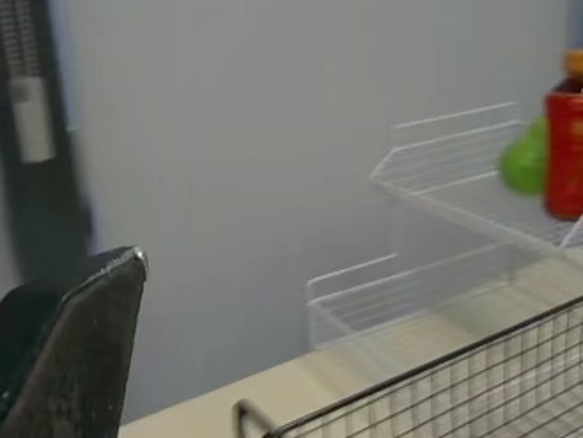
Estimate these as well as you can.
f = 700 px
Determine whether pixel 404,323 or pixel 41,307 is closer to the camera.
pixel 41,307
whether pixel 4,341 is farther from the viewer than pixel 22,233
no
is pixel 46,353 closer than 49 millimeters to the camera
no
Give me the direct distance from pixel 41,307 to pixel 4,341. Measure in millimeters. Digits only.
6
